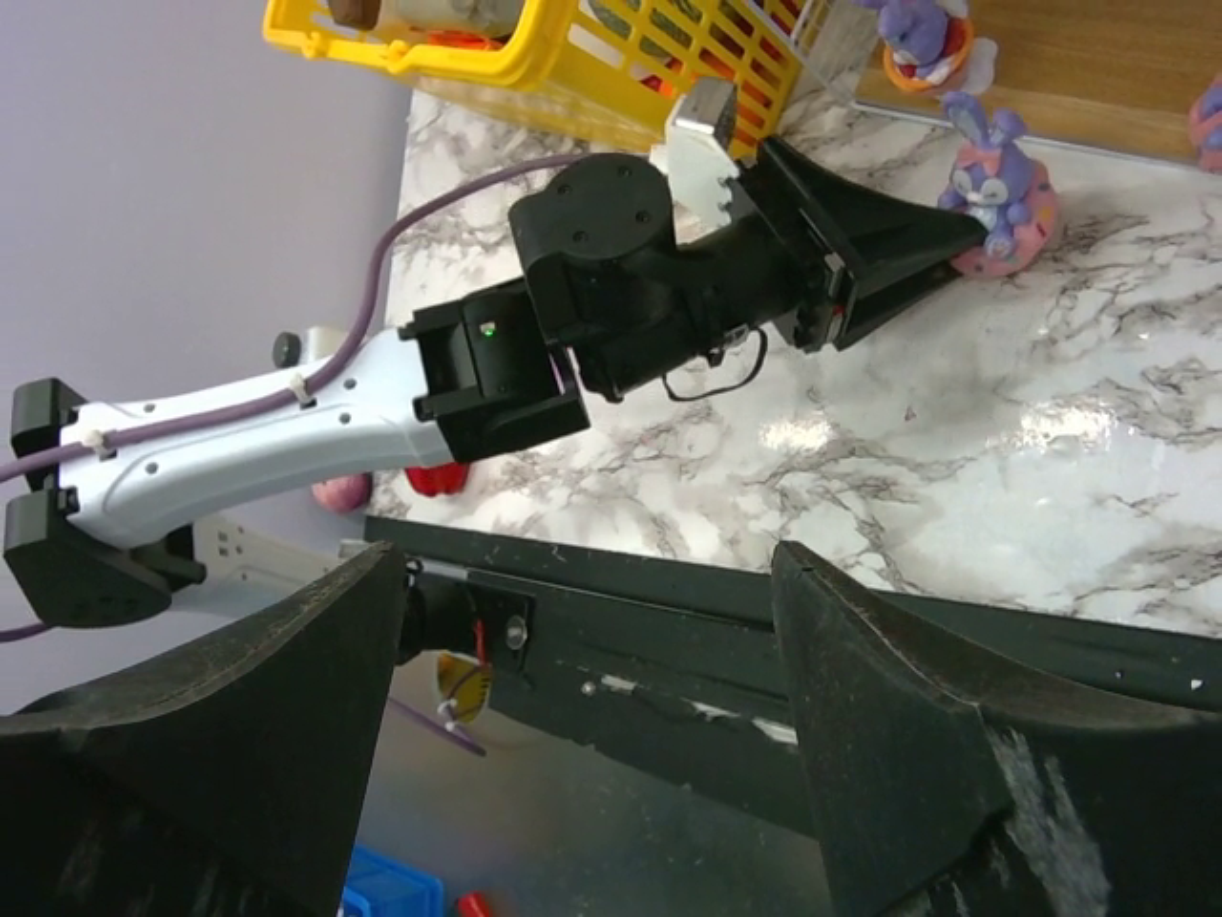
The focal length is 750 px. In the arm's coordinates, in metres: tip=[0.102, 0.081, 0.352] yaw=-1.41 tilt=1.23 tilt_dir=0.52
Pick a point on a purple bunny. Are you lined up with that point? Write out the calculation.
Purple bunny: at (995, 172)
Going straight down, the gripper lands at: (1065, 591)
Gap right in the image ≈ 0.017 m (as if seen from straight overhead; perspective puts the point's pixel left of the landing spot)
Gap up in the image ≈ 0.196 m
Image right, in the arm's axes = (cos(yaw), sin(yaw)) = (cos(-1.41), sin(-1.41)) = (0.160, -0.987)
Image up, in the arm's axes = (-sin(yaw), cos(yaw)) = (0.987, 0.160)
Move = gap right × image right + gap up × image up = 0.017 × (0.160, -0.987) + 0.196 × (0.987, 0.160) = (0.196, 0.015) m
Goal = tip + move = (0.102, 0.081) + (0.196, 0.015) = (0.298, 0.096) m
Distance to move = √(0.196² + 0.015²) = 0.197 m
Lined up (within 0.02 m)? 0.197 ≥ 0.02, so no
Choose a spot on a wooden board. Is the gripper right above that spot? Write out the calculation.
Wooden board: at (1104, 75)
Going straight down, the gripper lands at: (1065, 591)
Gap right in the image ≈ 0.058 m
Gap up in the image ≈ 0.267 m
Image right, in the arm's axes = (cos(yaw), sin(yaw)) = (cos(-1.41), sin(-1.41)) = (0.160, -0.987)
Image up, in the arm's axes = (-sin(yaw), cos(yaw)) = (0.987, 0.160)
Move = gap right × image right + gap up × image up = 0.058 × (0.160, -0.987) + 0.267 × (0.987, 0.160) = (0.273, -0.015) m
Goal = tip + move = (0.102, 0.081) + (0.273, -0.015) = (0.375, 0.066) m
Distance to move = √(0.273² + (-0.015)²) = 0.273 m
Lined up (within 0.02 m)? 0.273 ≥ 0.02, so no
